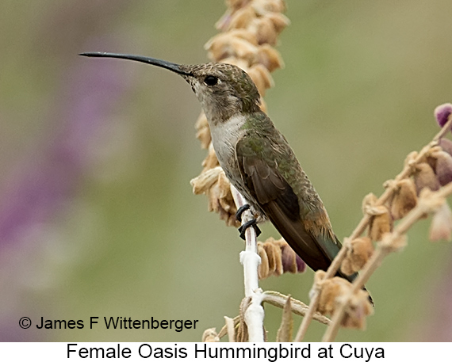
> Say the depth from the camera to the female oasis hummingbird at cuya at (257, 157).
28.6 centimeters
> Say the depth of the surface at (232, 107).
28.9 centimeters
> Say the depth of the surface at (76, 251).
36.1 centimeters
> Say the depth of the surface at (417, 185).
21.5 centimeters
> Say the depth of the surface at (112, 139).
36.9 centimeters
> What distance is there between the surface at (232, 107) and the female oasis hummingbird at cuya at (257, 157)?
1.6 centimeters
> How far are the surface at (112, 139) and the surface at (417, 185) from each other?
17.4 centimeters
